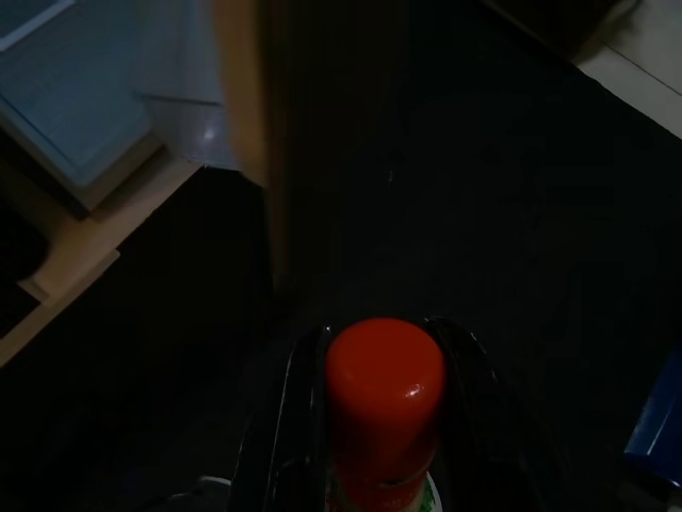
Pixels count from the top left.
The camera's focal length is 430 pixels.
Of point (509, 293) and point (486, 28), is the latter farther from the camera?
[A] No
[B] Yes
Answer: B
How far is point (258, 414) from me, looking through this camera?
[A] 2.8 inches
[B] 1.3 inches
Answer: A
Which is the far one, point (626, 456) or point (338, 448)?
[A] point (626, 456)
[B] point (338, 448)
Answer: A
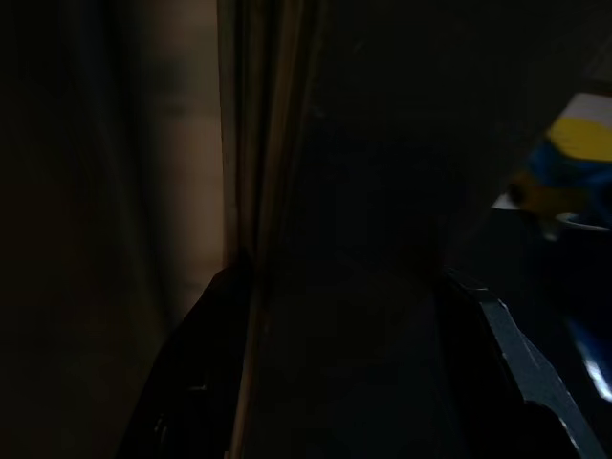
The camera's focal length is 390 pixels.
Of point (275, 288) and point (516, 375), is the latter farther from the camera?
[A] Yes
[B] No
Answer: B
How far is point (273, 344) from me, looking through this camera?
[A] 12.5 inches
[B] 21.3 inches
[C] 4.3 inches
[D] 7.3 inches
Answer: C
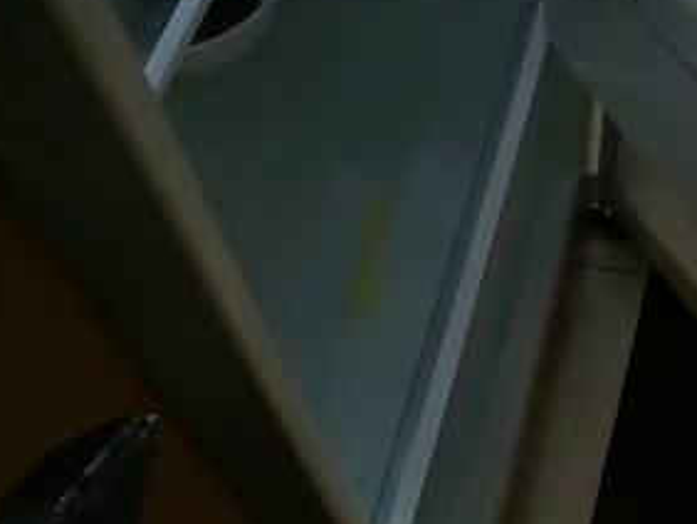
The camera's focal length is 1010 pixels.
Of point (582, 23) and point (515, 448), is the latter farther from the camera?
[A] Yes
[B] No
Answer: A
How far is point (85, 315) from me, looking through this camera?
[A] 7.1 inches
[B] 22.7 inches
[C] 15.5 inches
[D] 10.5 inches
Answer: A
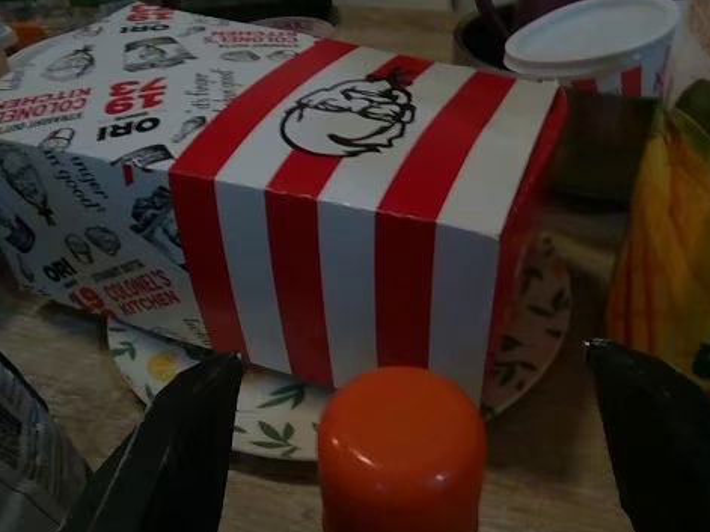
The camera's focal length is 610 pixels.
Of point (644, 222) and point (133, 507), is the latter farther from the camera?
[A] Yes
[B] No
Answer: B
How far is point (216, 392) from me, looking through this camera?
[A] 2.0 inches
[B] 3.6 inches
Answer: B
